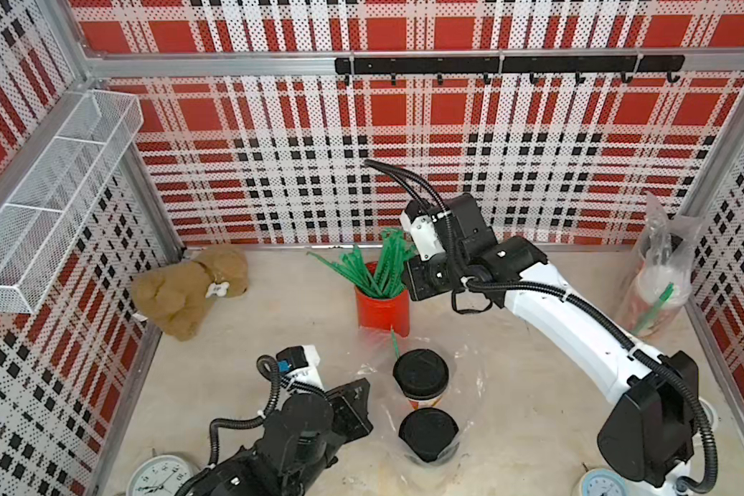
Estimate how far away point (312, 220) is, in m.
1.24
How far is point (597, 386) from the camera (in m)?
0.56
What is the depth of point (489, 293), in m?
0.64
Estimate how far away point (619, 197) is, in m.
1.18
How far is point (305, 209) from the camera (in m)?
1.21
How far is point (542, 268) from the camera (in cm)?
62.6
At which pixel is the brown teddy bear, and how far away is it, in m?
(224, 269), 1.053 m
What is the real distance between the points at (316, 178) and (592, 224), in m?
0.65
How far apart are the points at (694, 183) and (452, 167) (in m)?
0.52
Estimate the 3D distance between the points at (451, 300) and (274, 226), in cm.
62.5
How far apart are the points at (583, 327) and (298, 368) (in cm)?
34.5
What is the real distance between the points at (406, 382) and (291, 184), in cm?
56.8
